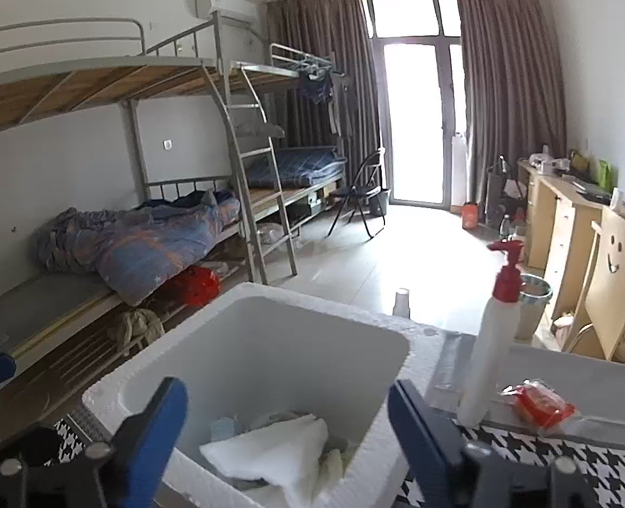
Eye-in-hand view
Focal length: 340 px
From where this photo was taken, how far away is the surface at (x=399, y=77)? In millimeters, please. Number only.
3357
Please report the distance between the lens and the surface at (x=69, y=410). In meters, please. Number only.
1.051
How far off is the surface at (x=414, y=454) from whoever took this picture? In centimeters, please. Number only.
8.3
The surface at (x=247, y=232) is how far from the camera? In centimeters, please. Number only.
215.9
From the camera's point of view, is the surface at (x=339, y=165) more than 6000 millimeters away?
no
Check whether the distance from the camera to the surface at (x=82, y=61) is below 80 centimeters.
no
